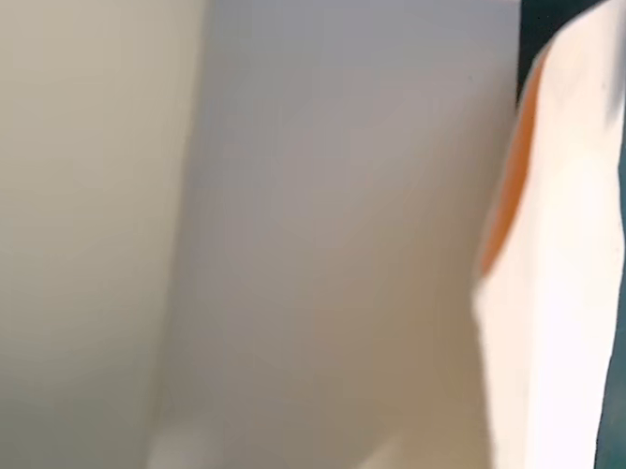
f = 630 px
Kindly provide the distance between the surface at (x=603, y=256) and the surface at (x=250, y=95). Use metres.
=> 0.096 m.
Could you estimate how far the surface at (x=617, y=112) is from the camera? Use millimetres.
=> 119 mm.
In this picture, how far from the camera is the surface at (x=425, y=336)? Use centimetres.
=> 10.7 cm.
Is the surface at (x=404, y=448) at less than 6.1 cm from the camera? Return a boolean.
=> False
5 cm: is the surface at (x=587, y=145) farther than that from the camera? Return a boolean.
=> True
